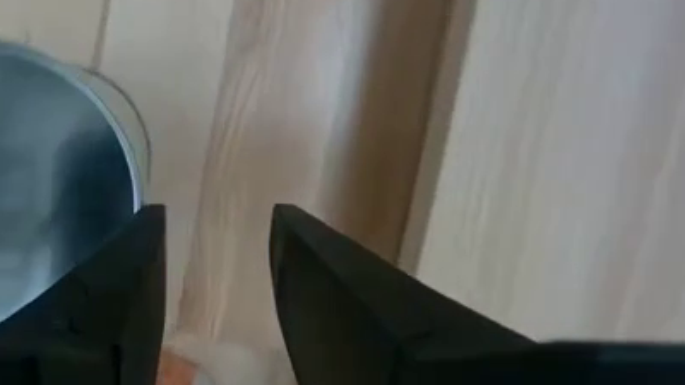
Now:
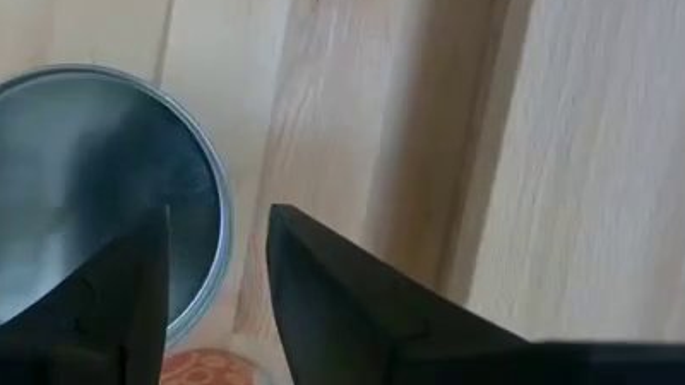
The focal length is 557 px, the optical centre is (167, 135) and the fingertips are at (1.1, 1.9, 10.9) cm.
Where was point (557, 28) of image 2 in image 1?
[504, 18]
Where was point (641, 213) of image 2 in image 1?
[592, 208]
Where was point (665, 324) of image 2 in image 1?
[616, 320]
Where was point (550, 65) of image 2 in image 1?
[497, 57]
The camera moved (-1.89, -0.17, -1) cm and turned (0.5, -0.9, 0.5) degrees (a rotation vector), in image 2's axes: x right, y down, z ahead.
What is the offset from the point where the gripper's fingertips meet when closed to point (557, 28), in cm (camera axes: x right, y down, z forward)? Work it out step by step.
Same point in image 1: (504, 18)
Lens distortion: small
With the camera's turn undone = (504, 18) rotated by (-0.5, 0.9, -0.5) degrees = (514, 19)
Parallax in x = 514 - 557 = -43 px
Pixels from centre = 514 - 167 = 347 px
Depth = (focal length · move right - pixels from centre · move ahead) / parallax = (557 · (-1.89) - 347 · (-1)) / (-43) = (-1052.73 - (-347)) / (-43) = -705.73 / (-43) = 16.4 cm
Right of the camera ≈ 11.7 cm
Down from the camera ≈ -3.2 cm
From the fingertips = (right, down, depth) - fingertips = (11.7, -3.2, 16.4) - (1.1, 1.9, 10.9) = (10.6, -5.1, 5.5) cm
Is that point where the fingertips would close? no
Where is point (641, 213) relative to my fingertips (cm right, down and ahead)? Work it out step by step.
Same point in image 1: (592, 208)
Lens distortion: small
With the camera's turn undone = (592, 208) rotated by (-0.5, 0.9, -0.5) degrees = (607, 210)
Parallax in x = 607 - 641 = -34 px
Pixels from centre = 607 - 167 = 440 px
Depth = (focal length · move right - pixels from centre · move ahead) / parallax = (557 · (-1.89) - 440 · (-1)) / (-34) = (-1052.73 - (-440)) / (-34) = -612.73 / (-34) = 18.0 cm
Right of the camera ≈ 15.5 cm
Down from the camera ≈ 2.5 cm
From the fingertips = (right, down, depth) - fingertips = (15.5, 2.5, 18.0) - (1.1, 1.9, 10.9) = (14.4, 0.6, 7.1) cm
Is that point where the fingertips would close? no
